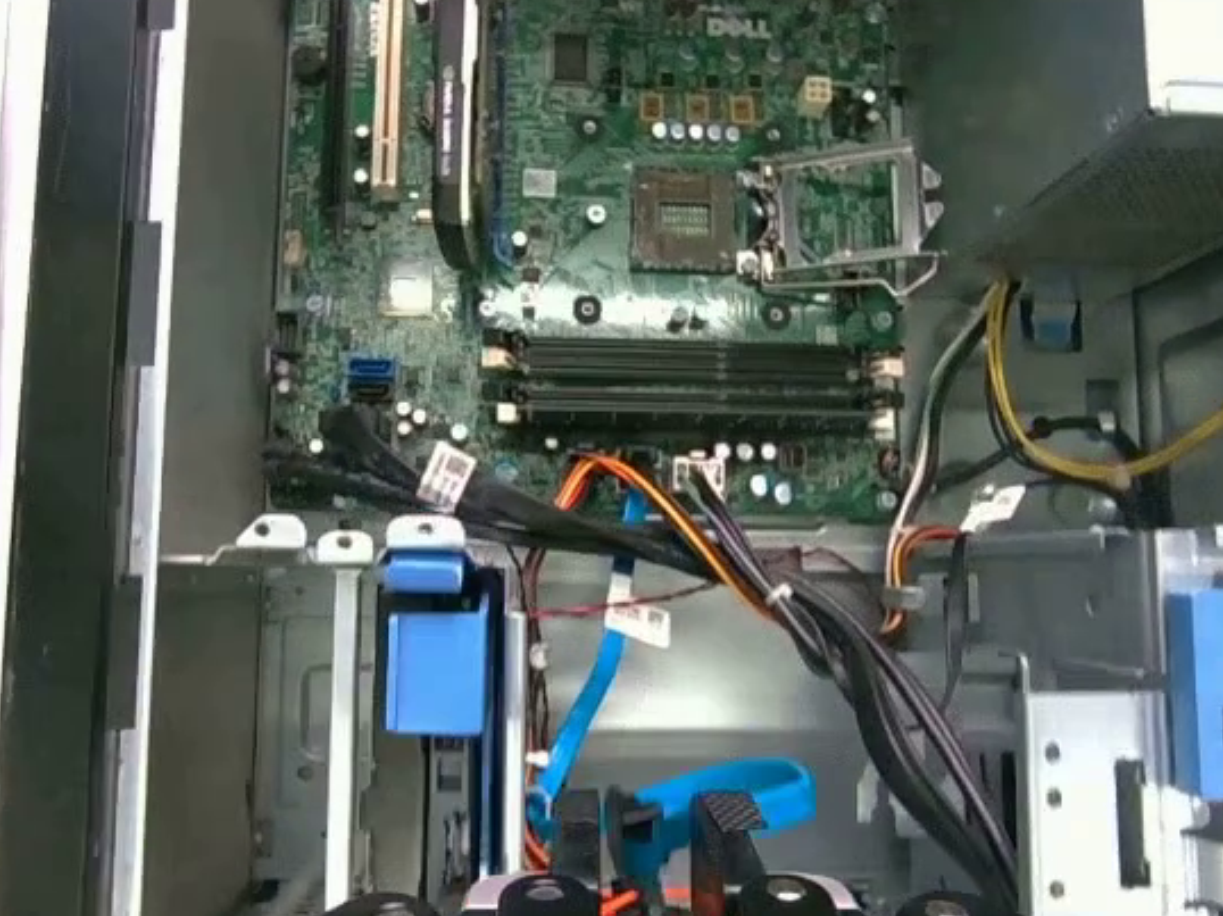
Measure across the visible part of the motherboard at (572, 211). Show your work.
Real size ≈ 24.7 cm
Endpoints: (284, 194), (924, 232)
Apparent size = √((924 − 284)² + (232 − 194)²) = 641 px
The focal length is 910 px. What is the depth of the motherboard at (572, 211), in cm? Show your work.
Distance from the camera = focal length × real size / apparent size = 910 × 24.7 / 641 = 35.1 cm
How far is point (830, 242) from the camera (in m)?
0.362
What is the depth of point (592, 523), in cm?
28.6
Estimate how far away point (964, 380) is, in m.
0.366
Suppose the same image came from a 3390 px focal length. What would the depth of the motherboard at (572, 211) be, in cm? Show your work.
Distance from the camera = focal length × real size / apparent size = 3390 × 24.7 / 641 = 130.6 cm
